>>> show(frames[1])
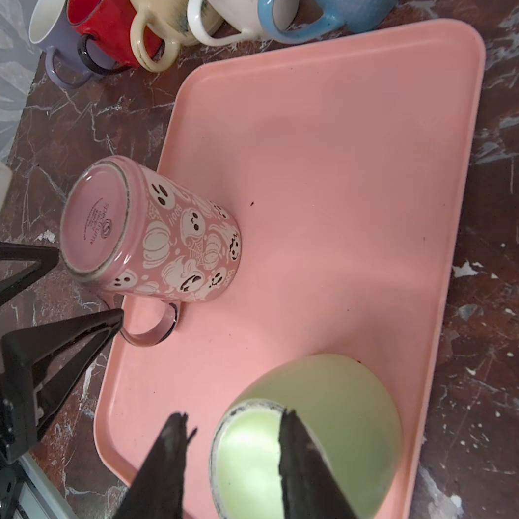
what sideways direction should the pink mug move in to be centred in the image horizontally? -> Right.
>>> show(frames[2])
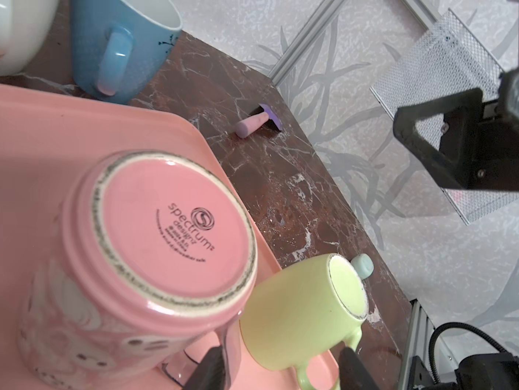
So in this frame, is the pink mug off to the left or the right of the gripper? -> Left.
